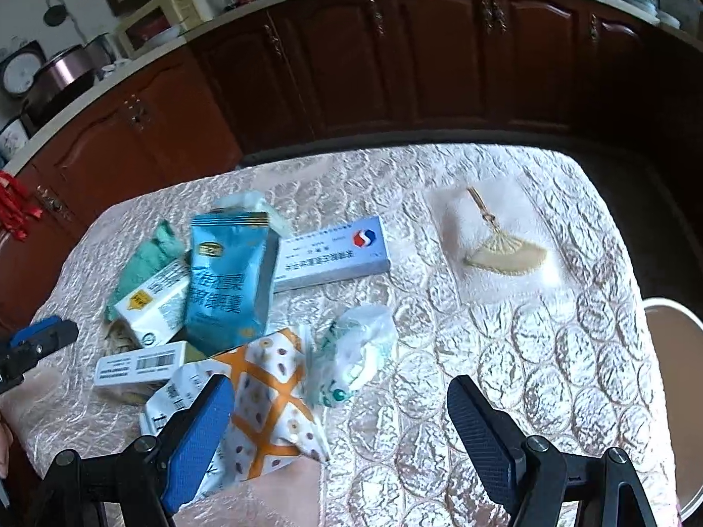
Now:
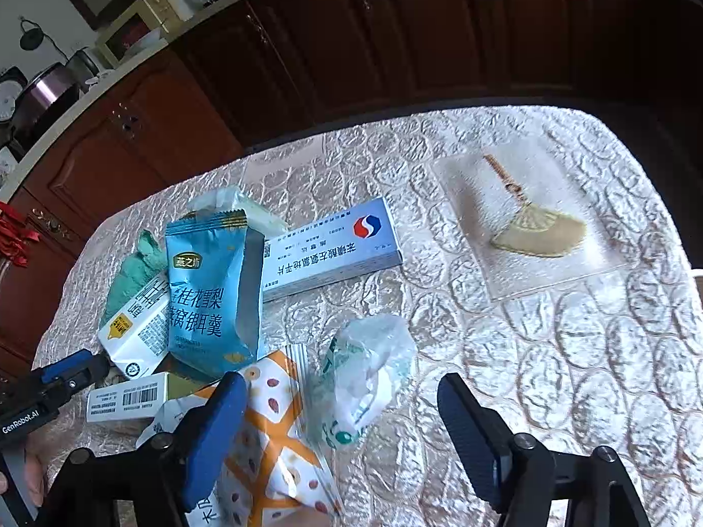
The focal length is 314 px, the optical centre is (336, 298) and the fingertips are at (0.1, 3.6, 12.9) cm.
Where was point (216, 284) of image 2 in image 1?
[237, 271]
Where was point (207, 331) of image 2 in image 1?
[227, 308]
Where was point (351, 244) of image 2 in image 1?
[350, 251]
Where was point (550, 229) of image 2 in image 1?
[515, 252]
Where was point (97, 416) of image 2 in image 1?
[106, 379]
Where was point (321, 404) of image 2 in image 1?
[319, 372]
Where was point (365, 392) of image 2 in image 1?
[357, 361]
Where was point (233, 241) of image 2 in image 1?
[255, 237]
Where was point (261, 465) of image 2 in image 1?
[268, 416]
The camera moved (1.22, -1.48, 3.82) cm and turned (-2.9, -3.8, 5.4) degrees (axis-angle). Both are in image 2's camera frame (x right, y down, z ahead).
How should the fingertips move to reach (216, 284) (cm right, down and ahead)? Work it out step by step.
Match in image 1: (237, 271)
Lens distortion: small
With the camera's turn undone = (237, 271) rotated by (2.9, 3.8, -5.4) degrees = (256, 264)
Parallax in x = 256 - 216 = 40 px
Pixels from centre = 256 - 336 = -80 px
Depth = (focal length * move right - pixels from centre * move ahead) / parallax = (314 * 1.22 - (-80) * 3.82) / 40 = (383.08 - (-305.6)) / 40 = 688.68 / 40 = 17.2 cm
Right of the camera ≈ -7.0 cm
Down from the camera ≈ -0.8 cm
From the fingertips = (right, down, depth) - fingertips = (-7.0, -0.8, 17.2) - (0.1, 3.6, 12.9) = (-7.1, -4.4, 4.3) cm
Would the fingertips close on that exact spot? no
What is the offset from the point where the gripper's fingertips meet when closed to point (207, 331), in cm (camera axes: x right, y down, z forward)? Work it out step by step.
Match in image 1: (227, 308)
Lens distortion: small
With the camera's turn undone = (227, 308) rotated by (2.9, 3.8, -5.4) degrees = (251, 301)
Parallax in x = 251 - 207 = 44 px
Pixels from centre = 251 - 336 = -85 px
Depth = (focal length * move right - pixels from centre * move ahead) / parallax = (314 * 1.22 - (-85) * 3.82) / 44 = (383.08 - (-324.7)) / 44 = 707.78 / 44 = 16.1 cm
Right of the camera ≈ -7.0 cm
Down from the camera ≈ 1.8 cm
From the fingertips = (right, down, depth) - fingertips = (-7.0, 1.8, 16.1) - (0.1, 3.6, 12.9) = (-7.1, -1.8, 3.2) cm
Would the fingertips close on that exact spot? no
